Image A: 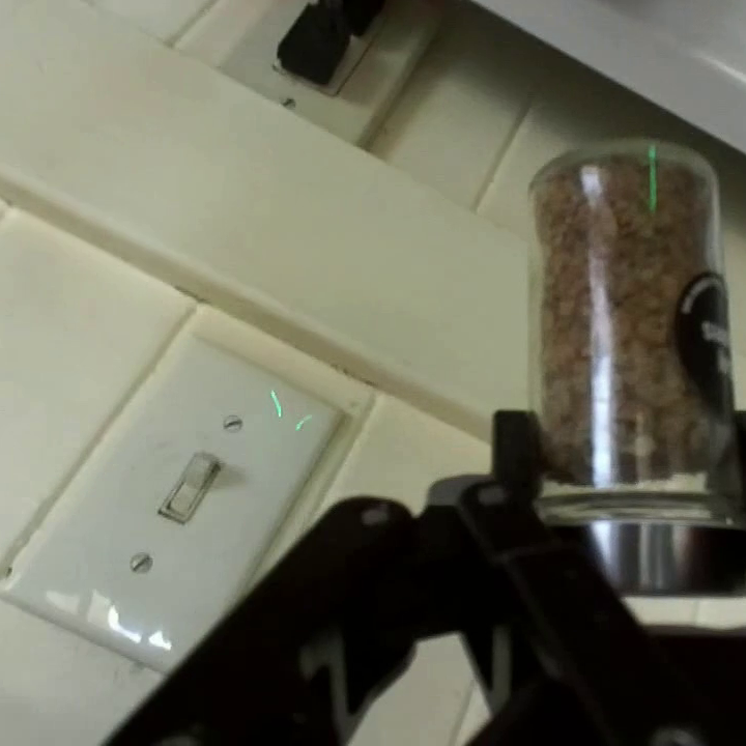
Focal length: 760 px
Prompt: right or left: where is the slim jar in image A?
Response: right

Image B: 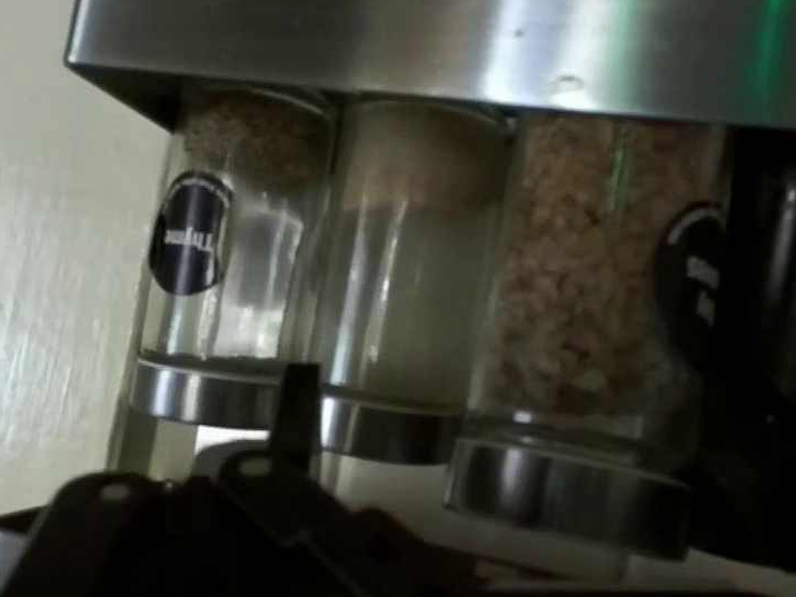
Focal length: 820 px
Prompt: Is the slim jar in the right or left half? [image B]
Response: left

